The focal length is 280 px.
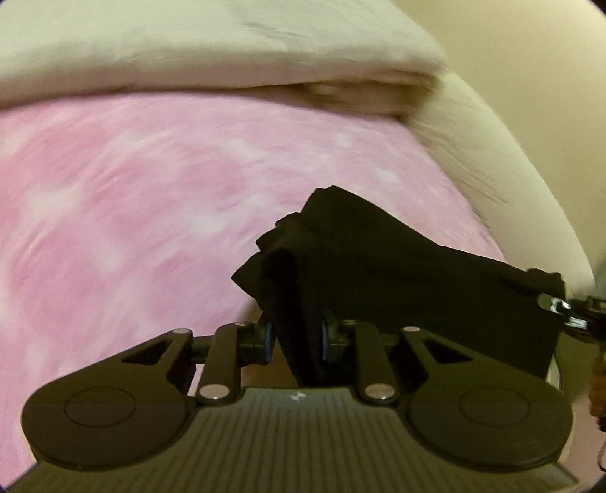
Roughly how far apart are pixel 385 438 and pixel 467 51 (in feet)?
3.859

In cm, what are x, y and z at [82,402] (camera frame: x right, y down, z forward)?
(-5.3, 3.6, 4.5)

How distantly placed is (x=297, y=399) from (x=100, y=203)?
0.279 meters

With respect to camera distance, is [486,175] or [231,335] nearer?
[231,335]

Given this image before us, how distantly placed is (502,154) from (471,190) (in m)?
0.162

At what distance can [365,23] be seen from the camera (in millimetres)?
459

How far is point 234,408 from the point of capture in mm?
55

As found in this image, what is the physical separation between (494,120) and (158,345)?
97.2cm

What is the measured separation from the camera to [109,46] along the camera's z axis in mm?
259

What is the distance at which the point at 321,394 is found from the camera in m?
0.063

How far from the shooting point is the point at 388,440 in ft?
0.145

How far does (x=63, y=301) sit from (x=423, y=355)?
0.260m

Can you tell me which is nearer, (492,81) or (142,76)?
(142,76)

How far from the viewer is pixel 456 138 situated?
72.4cm

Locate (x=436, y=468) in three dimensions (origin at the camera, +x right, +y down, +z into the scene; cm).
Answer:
(2.4, 3.9, 3.6)

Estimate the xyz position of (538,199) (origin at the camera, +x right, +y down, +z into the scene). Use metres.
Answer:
(0.721, -0.162, 0.624)

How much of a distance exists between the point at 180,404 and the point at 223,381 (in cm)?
1.5

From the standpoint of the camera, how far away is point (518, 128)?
647 millimetres

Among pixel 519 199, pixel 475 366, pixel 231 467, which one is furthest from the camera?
pixel 519 199

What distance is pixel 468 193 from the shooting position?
739 mm

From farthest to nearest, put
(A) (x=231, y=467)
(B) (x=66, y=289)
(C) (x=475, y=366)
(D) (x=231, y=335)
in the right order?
(B) (x=66, y=289) > (D) (x=231, y=335) > (C) (x=475, y=366) > (A) (x=231, y=467)

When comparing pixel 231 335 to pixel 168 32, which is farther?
pixel 168 32

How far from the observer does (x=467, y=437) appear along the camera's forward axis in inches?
1.58
